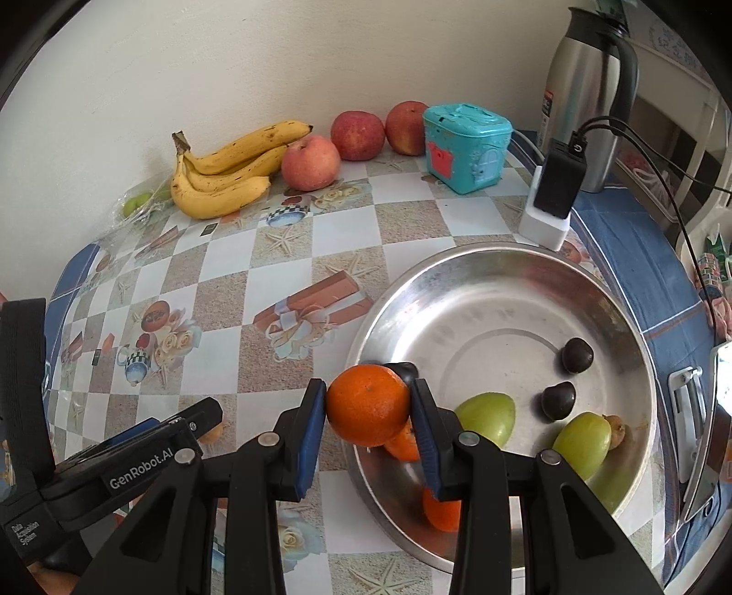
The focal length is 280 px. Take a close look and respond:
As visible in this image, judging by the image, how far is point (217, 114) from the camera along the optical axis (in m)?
0.313

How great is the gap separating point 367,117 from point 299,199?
144mm

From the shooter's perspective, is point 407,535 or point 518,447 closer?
point 407,535

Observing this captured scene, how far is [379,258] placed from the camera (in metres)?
0.245

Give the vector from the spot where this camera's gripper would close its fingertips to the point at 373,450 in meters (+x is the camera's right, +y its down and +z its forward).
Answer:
(0.004, 0.044, 0.025)

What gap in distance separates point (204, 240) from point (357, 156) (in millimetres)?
224

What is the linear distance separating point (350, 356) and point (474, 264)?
0.117 meters

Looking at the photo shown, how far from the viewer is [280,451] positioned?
7.4 cm

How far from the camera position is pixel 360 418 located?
107mm

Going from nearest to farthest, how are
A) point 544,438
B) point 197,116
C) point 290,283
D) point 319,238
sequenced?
1. point 544,438
2. point 290,283
3. point 319,238
4. point 197,116

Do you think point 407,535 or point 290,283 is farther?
point 290,283

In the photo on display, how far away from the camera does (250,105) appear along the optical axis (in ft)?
1.038

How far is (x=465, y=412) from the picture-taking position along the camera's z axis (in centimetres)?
14.6

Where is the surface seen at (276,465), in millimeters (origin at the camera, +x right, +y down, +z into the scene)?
(-25, 43, 69)

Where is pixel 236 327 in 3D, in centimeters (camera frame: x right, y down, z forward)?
(-11.5, 1.1, 23.2)

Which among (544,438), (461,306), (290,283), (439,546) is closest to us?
(439,546)

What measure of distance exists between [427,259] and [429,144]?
16.3cm

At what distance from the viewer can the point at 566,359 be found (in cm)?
16.7

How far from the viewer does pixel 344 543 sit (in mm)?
139

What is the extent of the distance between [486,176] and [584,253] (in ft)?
0.448

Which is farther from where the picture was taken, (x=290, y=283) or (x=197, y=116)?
(x=197, y=116)

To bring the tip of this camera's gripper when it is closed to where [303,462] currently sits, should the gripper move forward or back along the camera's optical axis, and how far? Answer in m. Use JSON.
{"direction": "back", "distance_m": 0.056}

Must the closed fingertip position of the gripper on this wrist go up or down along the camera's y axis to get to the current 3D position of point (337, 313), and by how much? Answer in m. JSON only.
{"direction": "up", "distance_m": 0.037}

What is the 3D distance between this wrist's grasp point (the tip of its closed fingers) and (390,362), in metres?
0.063

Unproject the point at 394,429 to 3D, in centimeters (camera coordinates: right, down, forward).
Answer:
(1.2, 4.8, 10.9)

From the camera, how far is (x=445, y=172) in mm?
274

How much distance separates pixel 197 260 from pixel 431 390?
28.8cm
